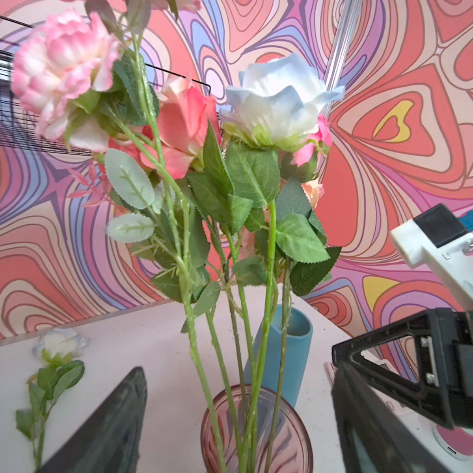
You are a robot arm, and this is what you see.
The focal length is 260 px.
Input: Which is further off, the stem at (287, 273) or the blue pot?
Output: The blue pot
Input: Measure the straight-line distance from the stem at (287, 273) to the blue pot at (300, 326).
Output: 8.8 inches
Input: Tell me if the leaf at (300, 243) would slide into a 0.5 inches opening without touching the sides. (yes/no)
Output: No
